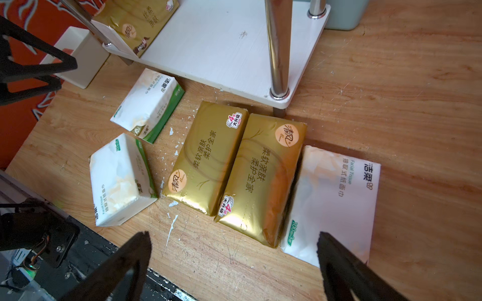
How far forward of the tool tip is the white box near 336,198, along the tool axis? Report lengths in mm.
95mm
Does the end effector need a leftward or rightward shift to align with the white box near 336,198?
Right
